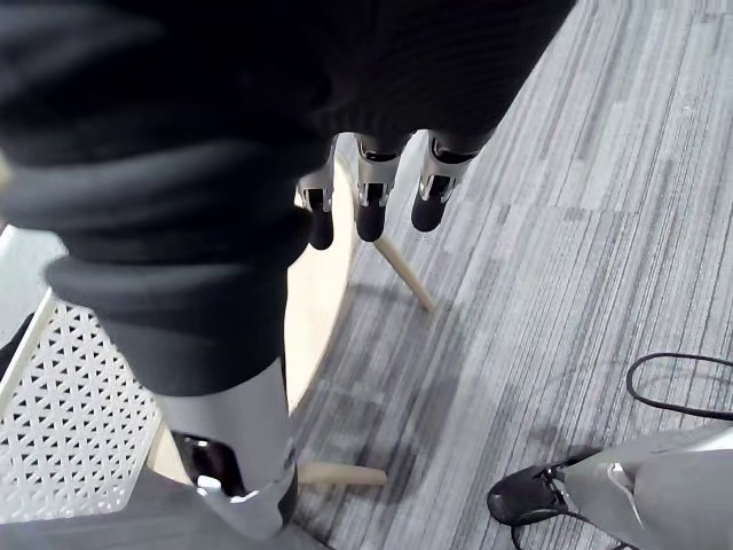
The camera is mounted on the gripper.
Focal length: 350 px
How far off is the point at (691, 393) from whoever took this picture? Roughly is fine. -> 0.50 m
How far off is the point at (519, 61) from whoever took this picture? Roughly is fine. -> 0.06 m
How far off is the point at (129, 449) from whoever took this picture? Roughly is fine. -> 0.31 m
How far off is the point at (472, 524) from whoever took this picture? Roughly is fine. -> 0.55 m
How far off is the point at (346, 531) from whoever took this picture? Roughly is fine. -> 0.63 m
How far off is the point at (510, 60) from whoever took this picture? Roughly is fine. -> 0.06 m
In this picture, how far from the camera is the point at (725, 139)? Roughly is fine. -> 0.60 m
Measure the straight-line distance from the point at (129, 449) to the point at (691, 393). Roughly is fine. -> 0.72 m
